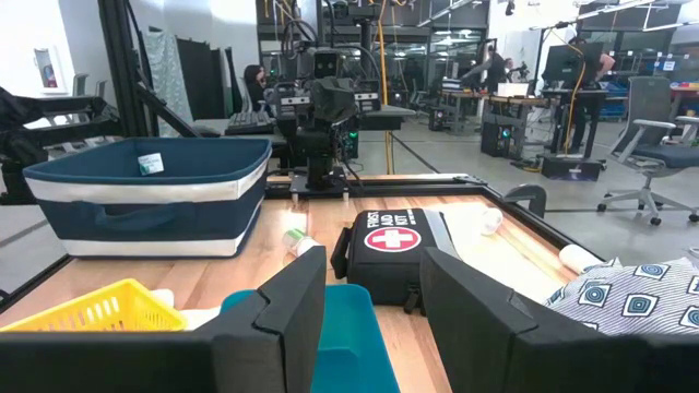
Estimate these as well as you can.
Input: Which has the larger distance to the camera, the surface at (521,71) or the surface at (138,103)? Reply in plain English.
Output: The surface at (521,71) is the more distant one.
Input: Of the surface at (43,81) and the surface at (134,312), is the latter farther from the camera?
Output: no
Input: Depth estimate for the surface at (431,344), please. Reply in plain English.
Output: Roughly 34.7 centimeters from the viewpoint.
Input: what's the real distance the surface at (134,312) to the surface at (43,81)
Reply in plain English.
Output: Approximately 439.0 centimeters.
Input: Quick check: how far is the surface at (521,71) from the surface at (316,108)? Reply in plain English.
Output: Around 508.3 centimeters, point to point.
